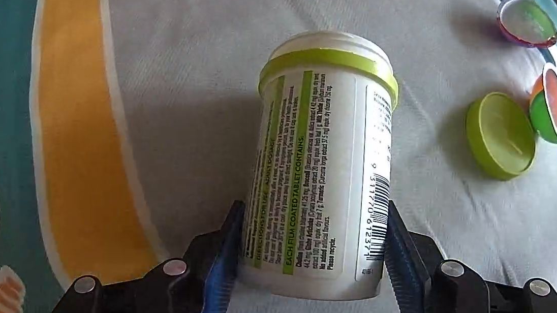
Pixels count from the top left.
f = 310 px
**Does the width of the white green-labelled plastic bottle exceed 8 centimetres?**
no

**For this image, determine the depth of the white green-labelled plastic bottle. Give it in centimetres.**
9

